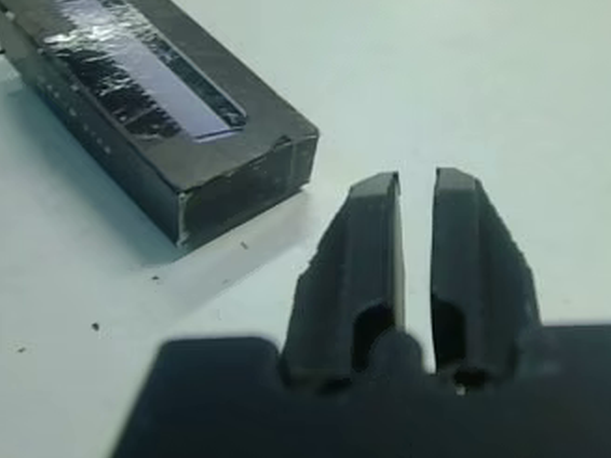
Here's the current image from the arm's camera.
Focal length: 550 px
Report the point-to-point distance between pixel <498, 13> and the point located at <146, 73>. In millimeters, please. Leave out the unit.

212

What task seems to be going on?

The gripper may be about to pick up the black box, though it isn't holding it yet.

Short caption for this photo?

Gripper near a black box

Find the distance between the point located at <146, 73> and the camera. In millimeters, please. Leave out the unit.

203

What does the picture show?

A dark two-fingered gripper is over a pale surface, with a worn black rectangular box at the upper left and a few small dark specks nearby.

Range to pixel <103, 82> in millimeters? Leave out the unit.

196

